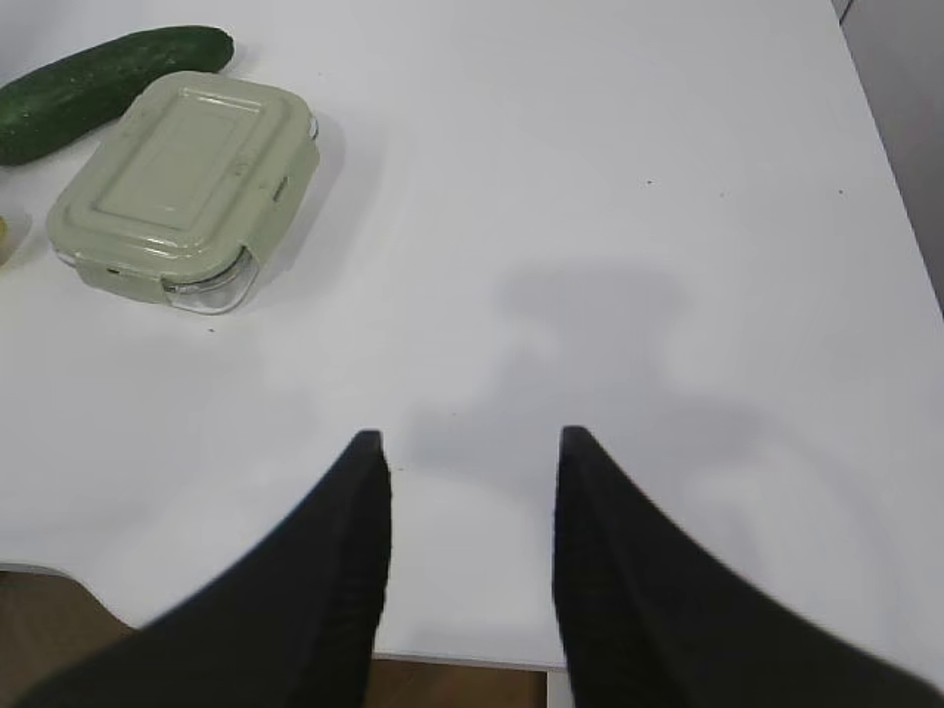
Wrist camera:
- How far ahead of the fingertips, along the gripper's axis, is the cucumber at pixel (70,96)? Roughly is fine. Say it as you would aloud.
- thirty-seven centimetres
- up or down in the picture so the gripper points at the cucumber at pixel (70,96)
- up
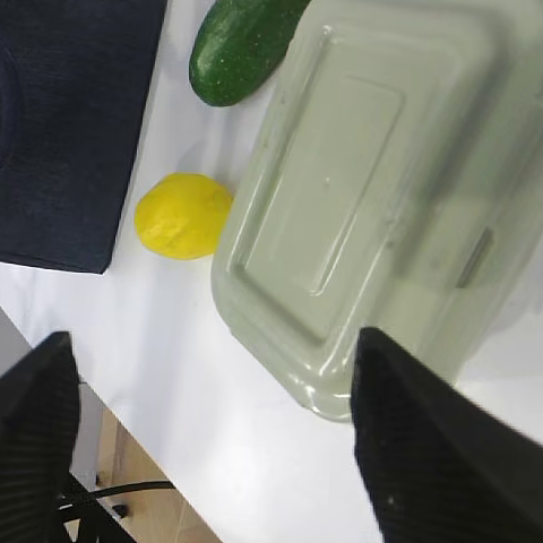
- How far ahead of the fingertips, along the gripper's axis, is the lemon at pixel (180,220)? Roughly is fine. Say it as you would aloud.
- seventeen centimetres
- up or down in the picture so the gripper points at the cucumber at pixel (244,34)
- up
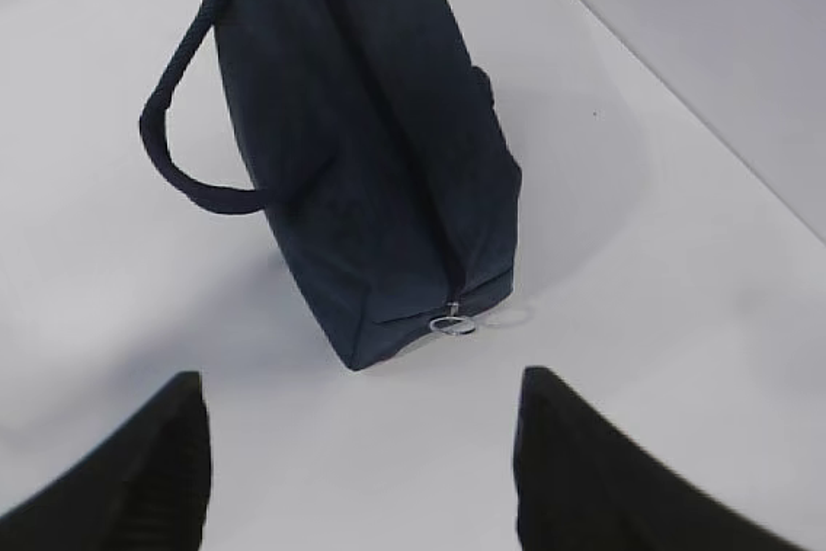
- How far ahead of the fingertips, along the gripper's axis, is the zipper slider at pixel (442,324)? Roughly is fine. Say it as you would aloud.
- thirty-one centimetres
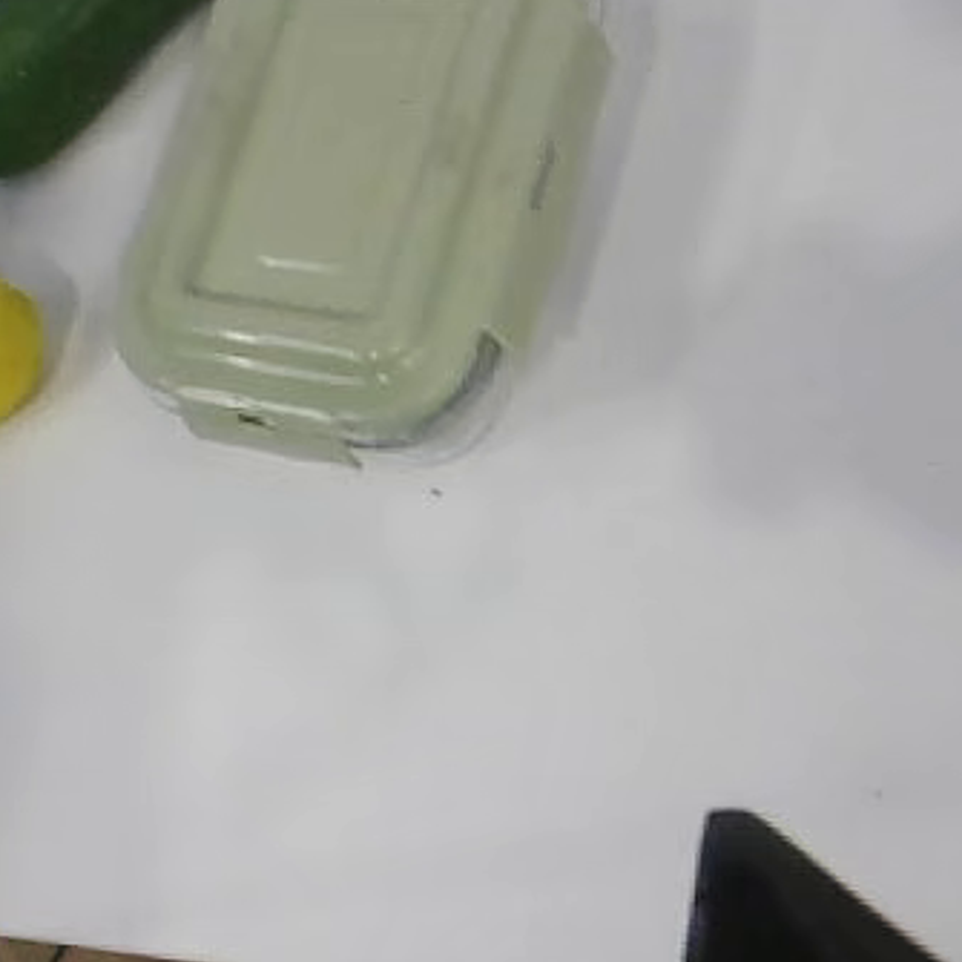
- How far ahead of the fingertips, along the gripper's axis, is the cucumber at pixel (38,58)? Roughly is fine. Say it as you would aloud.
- thirty-six centimetres
